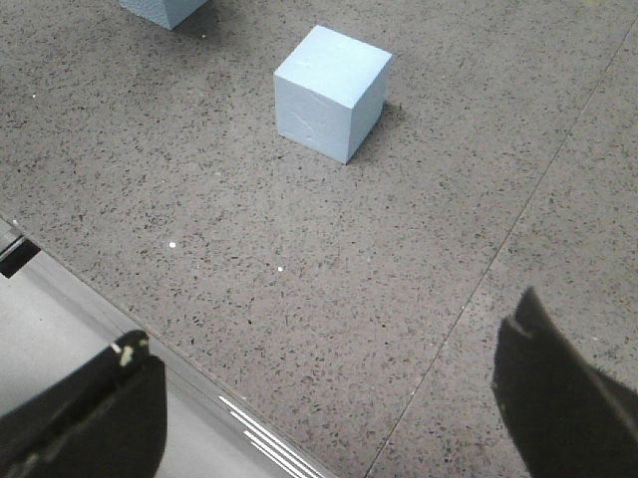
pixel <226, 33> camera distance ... 43.4cm
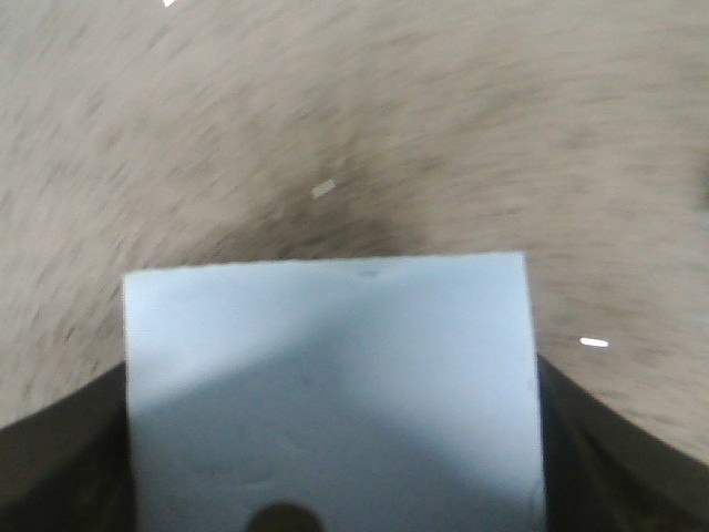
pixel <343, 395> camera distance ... 8.0cm
